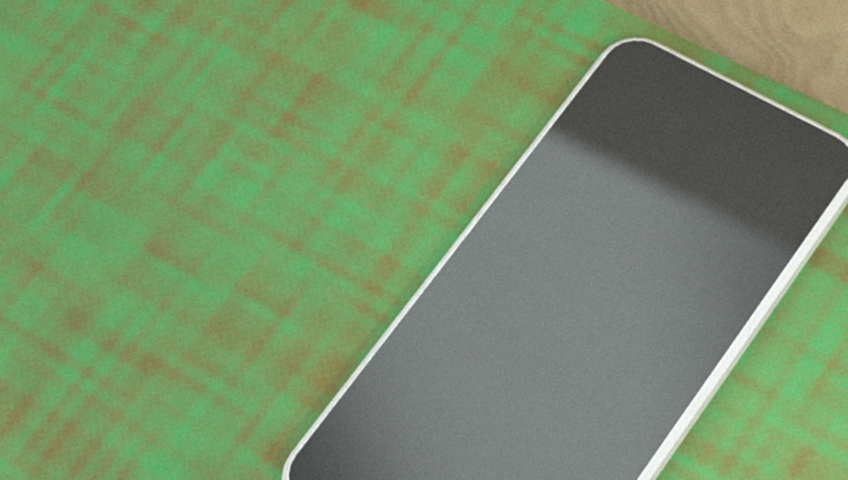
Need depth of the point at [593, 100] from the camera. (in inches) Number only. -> 19.8
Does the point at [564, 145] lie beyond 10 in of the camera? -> yes
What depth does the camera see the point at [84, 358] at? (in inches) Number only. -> 19.5
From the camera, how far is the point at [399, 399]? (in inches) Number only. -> 18.4
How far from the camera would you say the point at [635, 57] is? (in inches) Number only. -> 20.0
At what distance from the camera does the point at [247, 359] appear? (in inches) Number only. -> 19.2
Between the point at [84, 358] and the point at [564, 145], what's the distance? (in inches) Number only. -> 5.4
